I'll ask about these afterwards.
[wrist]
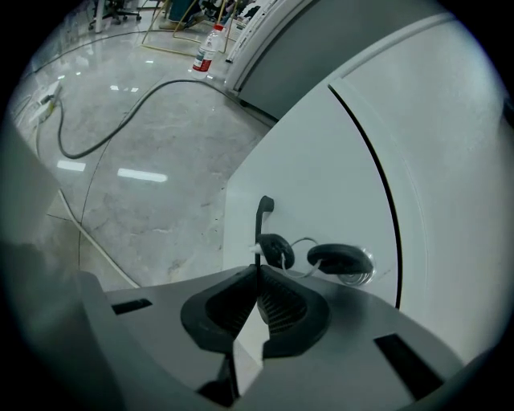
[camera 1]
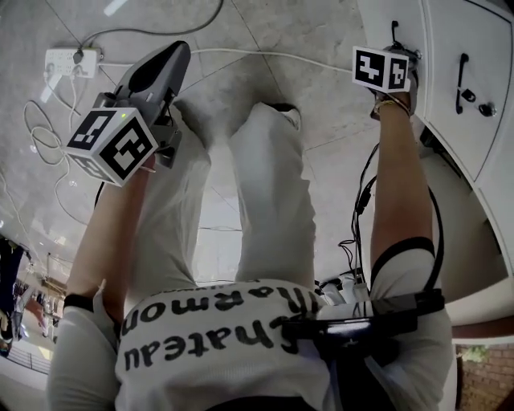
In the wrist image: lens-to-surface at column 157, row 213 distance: 193 mm.
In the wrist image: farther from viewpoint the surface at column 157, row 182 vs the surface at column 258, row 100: The surface at column 258, row 100.
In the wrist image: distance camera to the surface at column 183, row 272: 192 mm.
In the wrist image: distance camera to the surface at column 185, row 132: 261 mm.
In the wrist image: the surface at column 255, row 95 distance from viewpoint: 343 mm.
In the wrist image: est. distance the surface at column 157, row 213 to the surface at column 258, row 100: 472 mm.
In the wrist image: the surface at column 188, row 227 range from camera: 221 mm.
